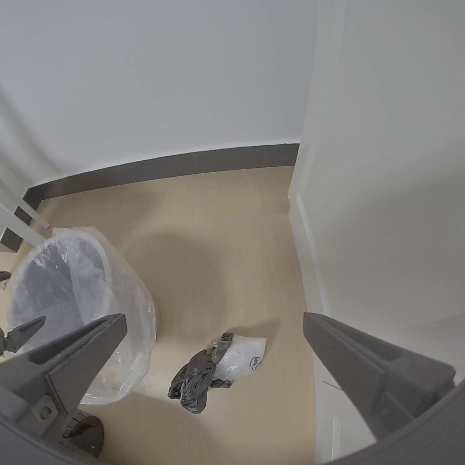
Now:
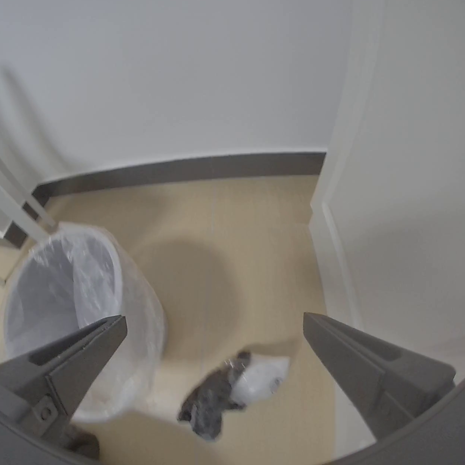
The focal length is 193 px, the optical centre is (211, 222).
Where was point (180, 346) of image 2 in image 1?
[171, 332]
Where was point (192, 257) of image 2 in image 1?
[178, 250]
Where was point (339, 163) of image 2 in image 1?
[309, 157]
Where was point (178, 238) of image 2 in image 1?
[165, 232]
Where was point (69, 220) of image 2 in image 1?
[61, 226]
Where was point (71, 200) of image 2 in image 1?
[62, 201]
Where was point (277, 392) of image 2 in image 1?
[261, 371]
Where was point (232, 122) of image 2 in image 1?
[211, 119]
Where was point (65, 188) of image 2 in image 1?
[56, 189]
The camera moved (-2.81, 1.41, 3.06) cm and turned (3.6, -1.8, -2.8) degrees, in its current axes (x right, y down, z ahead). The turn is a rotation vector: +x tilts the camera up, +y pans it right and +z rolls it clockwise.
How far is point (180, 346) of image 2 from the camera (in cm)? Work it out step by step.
Match in image 1: (171, 332)
Lens distortion: too large to triangulate
Depth by eye ≈ 35.9 cm
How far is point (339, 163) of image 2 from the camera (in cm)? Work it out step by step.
Match in image 1: (309, 157)
Lens distortion: too large to triangulate
Depth by eye ≈ 26.7 cm
